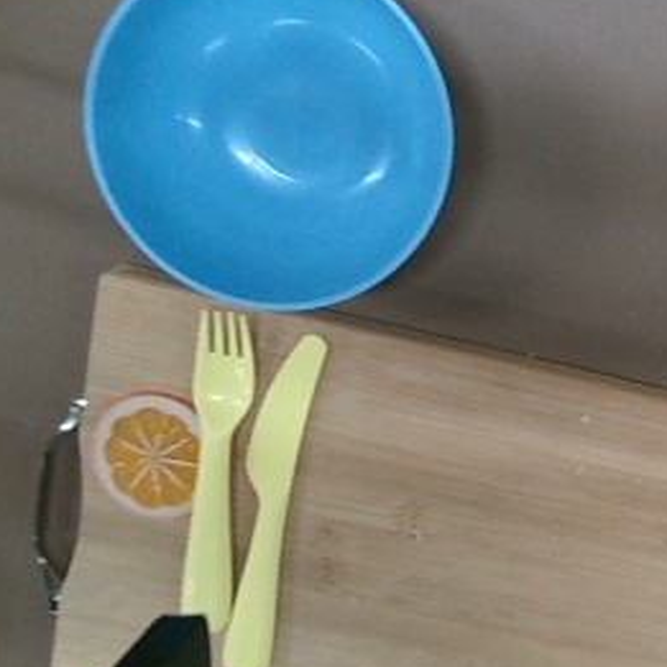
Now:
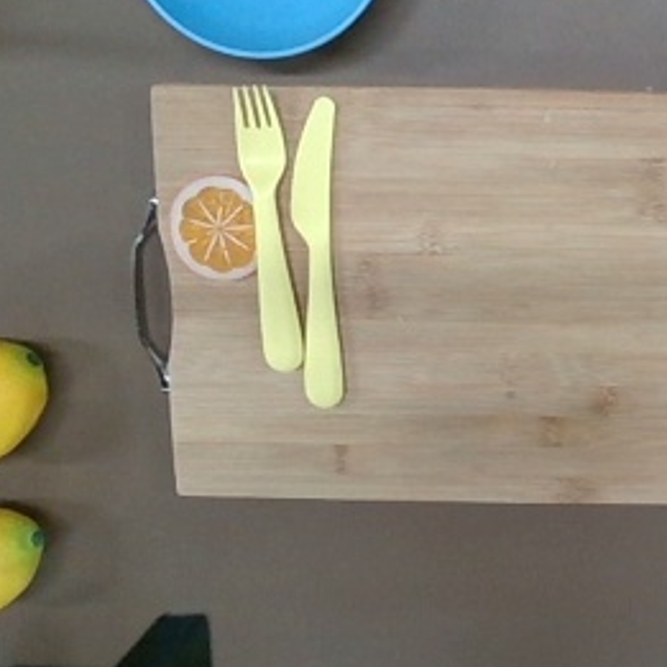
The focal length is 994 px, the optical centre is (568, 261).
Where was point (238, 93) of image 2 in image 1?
[209, 311]
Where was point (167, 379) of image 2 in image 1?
[57, 602]
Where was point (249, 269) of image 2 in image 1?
[181, 510]
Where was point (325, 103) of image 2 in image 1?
[315, 342]
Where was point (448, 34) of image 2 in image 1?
[486, 283]
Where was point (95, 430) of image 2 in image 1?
out of view
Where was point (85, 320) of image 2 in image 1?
out of view
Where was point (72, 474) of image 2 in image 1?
out of view
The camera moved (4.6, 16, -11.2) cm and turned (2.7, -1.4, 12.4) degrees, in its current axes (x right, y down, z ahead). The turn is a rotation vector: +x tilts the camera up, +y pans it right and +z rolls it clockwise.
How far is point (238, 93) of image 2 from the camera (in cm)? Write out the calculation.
Same point in image 1: (209, 311)
Lens distortion: small
Without the rotation = (209, 311) rotated by (-2.7, 1.4, -12.4) degrees = (258, 430)
Disparity in y = 430 − 93 = 337 px
Pixels from centre = 430 − 261 = 169 px
Depth = (focal length × move down − pixels from centre × move ahead) ÷ disparity = (994 × 16 − 169 × (-11.2)) ÷ 337 = (15904 − (-1892.8)) ÷ 337 = 17796.8 ÷ 337 = 52.8 cm
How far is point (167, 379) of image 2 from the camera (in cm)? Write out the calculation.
Same point in image 1: (57, 602)
Lens distortion: small
Without the rotation = (57, 602) rotated by (-2.7, 1.4, -12.4) degrees = (168, 752)
Disparity in y = 752 − 379 = 373 px
Pixels from centre = 752 − 261 = 491 px
Depth = (focal length × move down − pixels from centre × move ahead) ÷ disparity = (994 × 16 − 491 × (-11.2)) ÷ 373 = (15904 − (-5499.2)) ÷ 373 = 21403.2 ÷ 373 = 57.4 cm
